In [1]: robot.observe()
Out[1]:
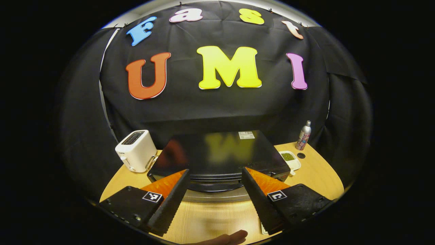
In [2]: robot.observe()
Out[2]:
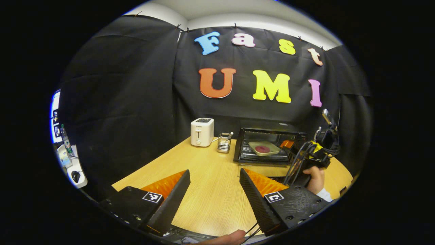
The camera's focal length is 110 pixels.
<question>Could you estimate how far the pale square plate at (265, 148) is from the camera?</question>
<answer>0.478 m.</answer>
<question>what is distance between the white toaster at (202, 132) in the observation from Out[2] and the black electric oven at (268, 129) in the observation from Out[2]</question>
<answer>0.340 m.</answer>
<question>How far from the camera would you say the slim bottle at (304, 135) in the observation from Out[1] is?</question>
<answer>0.389 m.</answer>
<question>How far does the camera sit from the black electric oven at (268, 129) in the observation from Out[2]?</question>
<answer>0.391 m.</answer>
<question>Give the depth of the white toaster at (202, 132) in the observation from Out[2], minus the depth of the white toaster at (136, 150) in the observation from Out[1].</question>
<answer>0.253 m.</answer>
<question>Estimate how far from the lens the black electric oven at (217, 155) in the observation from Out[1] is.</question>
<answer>0.242 m.</answer>
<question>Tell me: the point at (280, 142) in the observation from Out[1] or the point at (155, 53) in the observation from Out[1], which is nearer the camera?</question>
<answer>The point at (155, 53) in the observation from Out[1].</answer>
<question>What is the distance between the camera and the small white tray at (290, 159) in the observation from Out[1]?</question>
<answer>0.371 m.</answer>
